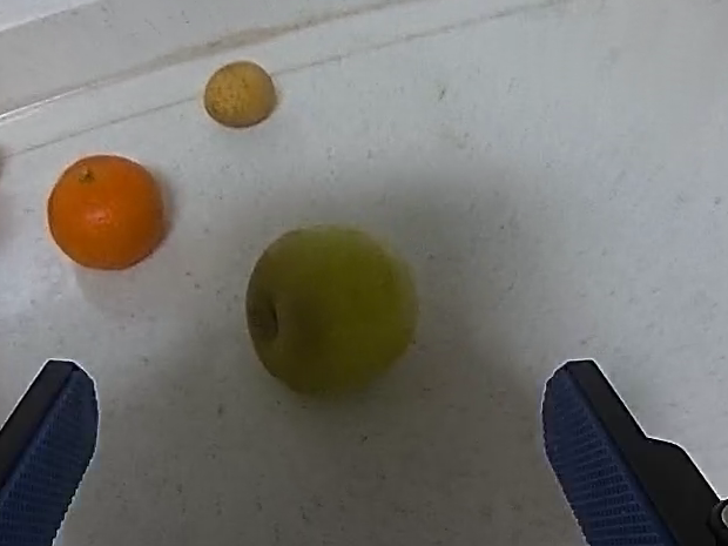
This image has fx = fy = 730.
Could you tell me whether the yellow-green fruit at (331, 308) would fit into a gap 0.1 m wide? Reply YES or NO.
YES
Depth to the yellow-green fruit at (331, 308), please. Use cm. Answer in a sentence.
From the viewpoint of this photo, the yellow-green fruit at (331, 308) is 18 cm away.
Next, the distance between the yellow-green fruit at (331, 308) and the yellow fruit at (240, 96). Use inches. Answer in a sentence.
The direct distance between the yellow-green fruit at (331, 308) and the yellow fruit at (240, 96) works out to 5 in.
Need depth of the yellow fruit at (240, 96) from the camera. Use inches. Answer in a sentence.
The yellow fruit at (240, 96) lies at roughly 11 in from the camera.
